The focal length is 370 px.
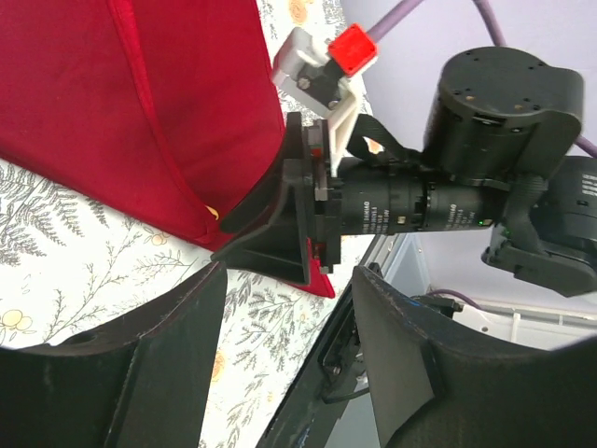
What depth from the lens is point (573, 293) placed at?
0.222m

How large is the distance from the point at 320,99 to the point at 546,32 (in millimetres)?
432

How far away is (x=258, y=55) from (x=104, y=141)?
194mm

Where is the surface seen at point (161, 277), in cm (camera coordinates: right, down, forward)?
(-10.4, 4.0, 29.4)

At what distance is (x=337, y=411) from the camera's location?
0.512 metres

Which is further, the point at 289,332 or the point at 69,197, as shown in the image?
the point at 289,332

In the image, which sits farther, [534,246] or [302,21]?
[302,21]

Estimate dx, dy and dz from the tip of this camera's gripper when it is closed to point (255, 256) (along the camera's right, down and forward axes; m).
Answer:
(-0.025, 0.003, 0.123)

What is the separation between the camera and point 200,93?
1.048ft

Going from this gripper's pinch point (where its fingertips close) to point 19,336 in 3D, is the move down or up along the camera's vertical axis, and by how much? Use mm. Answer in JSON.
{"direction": "down", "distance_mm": 48}

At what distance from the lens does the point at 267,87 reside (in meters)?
0.387

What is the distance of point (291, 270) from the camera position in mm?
273

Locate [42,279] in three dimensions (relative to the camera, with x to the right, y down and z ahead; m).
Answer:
(-0.156, 0.033, 0.227)

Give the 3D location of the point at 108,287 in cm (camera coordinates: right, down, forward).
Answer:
(-13.1, 4.3, 26.0)

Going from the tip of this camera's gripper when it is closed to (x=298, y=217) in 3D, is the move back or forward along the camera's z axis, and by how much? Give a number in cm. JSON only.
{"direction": "forward", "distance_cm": 7.6}

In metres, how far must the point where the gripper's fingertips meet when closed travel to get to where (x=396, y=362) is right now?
0.070

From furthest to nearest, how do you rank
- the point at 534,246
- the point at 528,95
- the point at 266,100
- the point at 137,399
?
1. the point at 266,100
2. the point at 534,246
3. the point at 528,95
4. the point at 137,399

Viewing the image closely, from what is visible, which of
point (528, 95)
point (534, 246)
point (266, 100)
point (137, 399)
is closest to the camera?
point (137, 399)

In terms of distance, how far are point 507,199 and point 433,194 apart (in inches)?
1.71

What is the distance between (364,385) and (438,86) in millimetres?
483

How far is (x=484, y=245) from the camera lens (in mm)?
698

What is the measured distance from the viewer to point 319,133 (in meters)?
0.225

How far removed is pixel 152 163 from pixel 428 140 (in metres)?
0.202

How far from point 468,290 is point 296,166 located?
27.53 inches

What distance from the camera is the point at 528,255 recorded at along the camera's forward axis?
0.215m

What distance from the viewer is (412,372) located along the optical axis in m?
0.075

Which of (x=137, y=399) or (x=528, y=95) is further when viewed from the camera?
(x=528, y=95)
